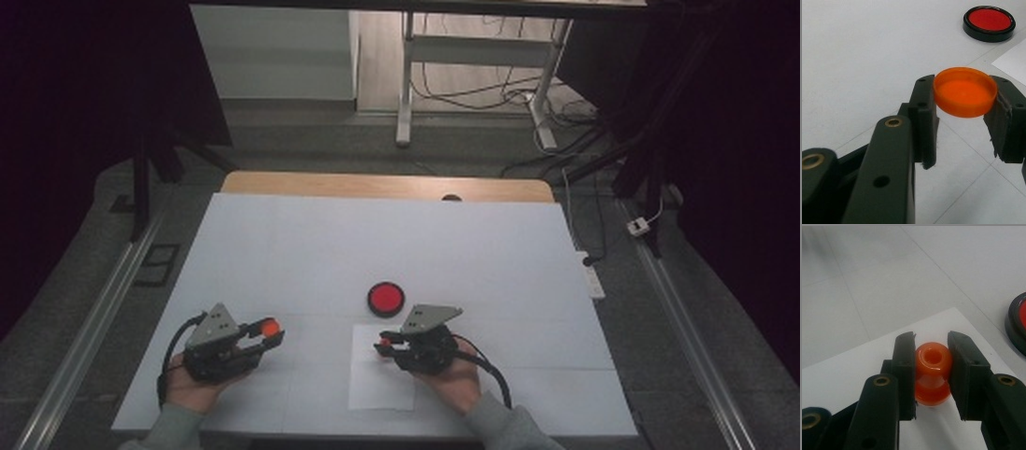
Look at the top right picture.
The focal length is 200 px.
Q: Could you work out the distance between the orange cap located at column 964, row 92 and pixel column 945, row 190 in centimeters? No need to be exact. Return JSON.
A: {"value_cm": 8}
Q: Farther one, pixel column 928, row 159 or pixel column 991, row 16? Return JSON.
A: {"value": "pixel column 991, row 16"}
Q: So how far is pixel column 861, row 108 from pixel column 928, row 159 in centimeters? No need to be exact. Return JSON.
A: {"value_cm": 12}
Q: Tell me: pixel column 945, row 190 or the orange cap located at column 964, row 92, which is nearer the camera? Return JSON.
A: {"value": "orange cap located at column 964, row 92"}
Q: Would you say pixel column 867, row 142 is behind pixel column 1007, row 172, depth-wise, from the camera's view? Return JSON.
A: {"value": true}
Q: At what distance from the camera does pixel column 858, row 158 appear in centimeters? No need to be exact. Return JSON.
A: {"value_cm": 8}
